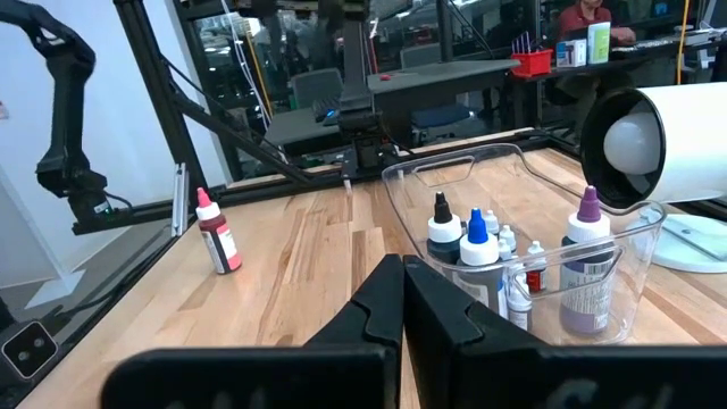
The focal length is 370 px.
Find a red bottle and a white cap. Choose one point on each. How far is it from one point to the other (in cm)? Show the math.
Red bottle: at (225, 256), depth ≈ 49.3 cm
White cap: at (506, 233), depth ≈ 37.9 cm
Offset in the image plane ≈ 33.6 cm
Depth offset = 49.3 - 37.9 = 11.4 cm
Straight-line distance = √(offset in the image plane² + depth offset²) = √(33.6² + 11.4²) = 35.5 cm
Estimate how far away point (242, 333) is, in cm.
37.9
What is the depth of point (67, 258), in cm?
254.7
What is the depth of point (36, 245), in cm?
240.8
